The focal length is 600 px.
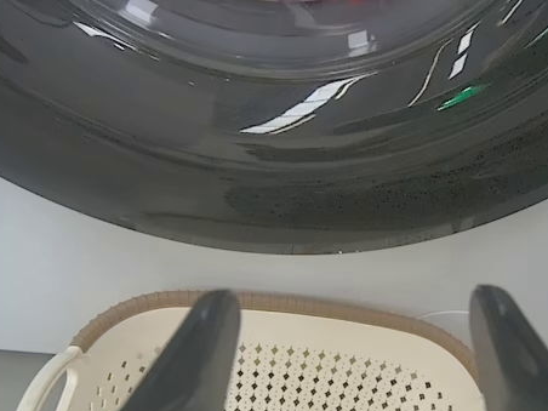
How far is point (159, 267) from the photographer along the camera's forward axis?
1.431 feet

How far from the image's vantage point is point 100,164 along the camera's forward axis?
320mm

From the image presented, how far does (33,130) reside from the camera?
309 millimetres

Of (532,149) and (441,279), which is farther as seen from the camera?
(441,279)

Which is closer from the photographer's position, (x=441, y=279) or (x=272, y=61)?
(x=272, y=61)

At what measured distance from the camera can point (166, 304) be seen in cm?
42.9

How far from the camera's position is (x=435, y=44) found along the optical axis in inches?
12.05

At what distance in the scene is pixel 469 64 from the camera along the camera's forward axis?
281 mm

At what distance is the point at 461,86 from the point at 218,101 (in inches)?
4.82

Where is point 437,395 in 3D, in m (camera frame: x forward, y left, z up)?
(0.438, -0.124, -0.146)

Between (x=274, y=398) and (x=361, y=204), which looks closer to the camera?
(x=361, y=204)

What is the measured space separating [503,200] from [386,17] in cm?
12.0

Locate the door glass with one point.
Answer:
[255,176]

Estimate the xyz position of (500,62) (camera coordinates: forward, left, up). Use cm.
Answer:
(27.3, -10.8, 6.8)

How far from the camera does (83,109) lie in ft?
0.999

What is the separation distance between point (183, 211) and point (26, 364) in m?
0.298

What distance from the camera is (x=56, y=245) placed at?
426 mm
